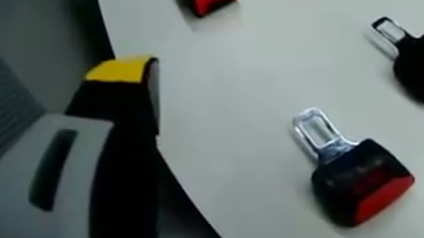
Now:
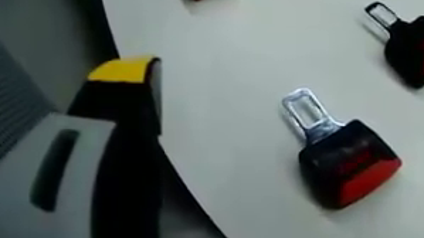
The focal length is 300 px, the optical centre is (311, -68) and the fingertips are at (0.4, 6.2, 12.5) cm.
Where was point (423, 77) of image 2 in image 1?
out of view
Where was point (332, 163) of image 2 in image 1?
[347, 183]
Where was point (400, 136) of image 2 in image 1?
[410, 152]
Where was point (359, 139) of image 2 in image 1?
[372, 158]
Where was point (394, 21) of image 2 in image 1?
[403, 37]
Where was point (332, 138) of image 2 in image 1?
[345, 157]
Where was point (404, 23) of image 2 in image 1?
[413, 38]
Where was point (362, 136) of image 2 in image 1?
[375, 155]
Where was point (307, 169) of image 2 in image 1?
[320, 189]
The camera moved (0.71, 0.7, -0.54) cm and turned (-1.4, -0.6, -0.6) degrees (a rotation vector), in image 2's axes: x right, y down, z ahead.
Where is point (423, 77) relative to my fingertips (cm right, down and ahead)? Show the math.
Match in image 1: out of view, so can't triangulate
Estimated depth ≈ 19.1 cm
Right of the camera ≈ 8.2 cm
Down from the camera ≈ 10.7 cm
Offset = (right, down, depth) - fingertips = (8.2, 10.7, 19.1) - (0.4, 6.2, 12.5) = (7.8, 4.5, 6.6) cm
Between the fingers? no
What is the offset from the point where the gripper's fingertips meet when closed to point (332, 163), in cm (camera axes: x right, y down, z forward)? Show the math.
Match in image 1: (347, 183)
Lens distortion: too large to triangulate
Estimated depth ≈ 13.2 cm
Right of the camera ≈ 1.2 cm
Down from the camera ≈ 13.1 cm
Offset = (right, down, depth) - fingertips = (1.2, 13.1, 13.2) - (0.4, 6.2, 12.5) = (0.8, 6.9, 0.7) cm
Between the fingers? no
